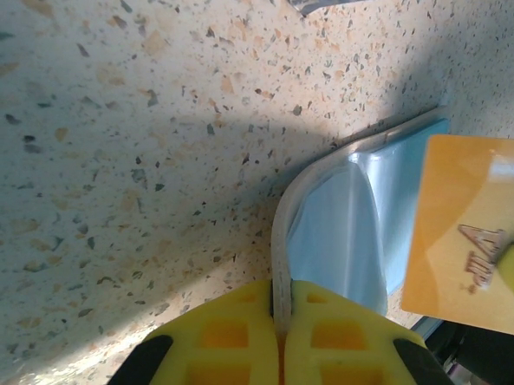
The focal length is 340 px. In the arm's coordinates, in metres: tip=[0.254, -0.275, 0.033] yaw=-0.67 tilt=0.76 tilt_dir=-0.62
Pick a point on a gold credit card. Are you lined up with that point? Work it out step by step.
Gold credit card: at (488, 187)
Where the gripper would land if lowered vertically: (233, 261)
Gap right in the picture ≈ 0.083 m
Gap up in the picture ≈ 0.015 m
Picture right, in the arm's axes = (cos(yaw), sin(yaw)) = (cos(-0.67), sin(-0.67)) = (0.784, -0.621)
Picture up, in the arm's axes = (-sin(yaw), cos(yaw)) = (0.621, 0.784)
Move = gap right * picture right + gap up * picture up = 0.083 * (0.784, -0.621) + 0.015 * (0.621, 0.784) = (0.074, -0.040) m
New position = tip + move = (0.254, -0.275) + (0.074, -0.040) = (0.328, -0.315) m
Length of the move = sqrt(0.074^2 + (-0.040)^2) = 0.084 m
Lined up (within 0.02 m)? 0.084 >= 0.02, so no
